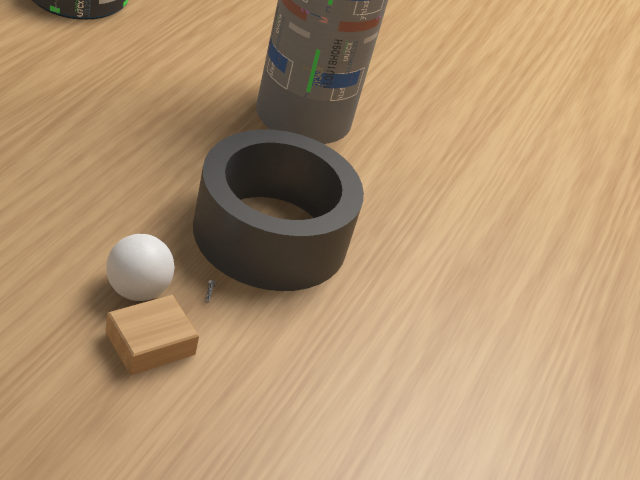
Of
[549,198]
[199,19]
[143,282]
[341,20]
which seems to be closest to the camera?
[143,282]

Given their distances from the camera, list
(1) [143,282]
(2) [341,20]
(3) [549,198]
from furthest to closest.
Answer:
(3) [549,198]
(2) [341,20]
(1) [143,282]

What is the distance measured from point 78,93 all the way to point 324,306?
257mm

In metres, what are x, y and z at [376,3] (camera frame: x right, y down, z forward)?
(0.039, -0.162, 0.690)

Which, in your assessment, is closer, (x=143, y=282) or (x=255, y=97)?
(x=143, y=282)

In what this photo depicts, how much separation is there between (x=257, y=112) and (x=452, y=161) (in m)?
0.15

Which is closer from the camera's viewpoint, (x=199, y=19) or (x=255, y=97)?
(x=255, y=97)

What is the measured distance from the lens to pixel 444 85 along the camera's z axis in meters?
0.86

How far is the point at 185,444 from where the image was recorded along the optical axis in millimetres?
538

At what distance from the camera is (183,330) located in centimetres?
57.2

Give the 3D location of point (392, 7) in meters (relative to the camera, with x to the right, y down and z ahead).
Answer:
(0.068, -0.217, 0.942)

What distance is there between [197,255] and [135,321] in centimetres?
8.8

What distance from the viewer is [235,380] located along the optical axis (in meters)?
0.58

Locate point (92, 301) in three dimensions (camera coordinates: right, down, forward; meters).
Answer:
(-0.135, 0.036, 0.598)

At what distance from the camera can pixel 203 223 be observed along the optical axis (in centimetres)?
63.6

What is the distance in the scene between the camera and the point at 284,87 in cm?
73.3

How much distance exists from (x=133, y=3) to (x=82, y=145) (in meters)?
0.20

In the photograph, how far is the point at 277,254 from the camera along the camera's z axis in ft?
2.02

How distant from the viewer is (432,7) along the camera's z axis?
959mm

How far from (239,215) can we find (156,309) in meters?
0.08

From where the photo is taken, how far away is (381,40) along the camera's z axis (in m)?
0.89

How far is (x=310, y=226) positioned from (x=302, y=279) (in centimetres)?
3.9
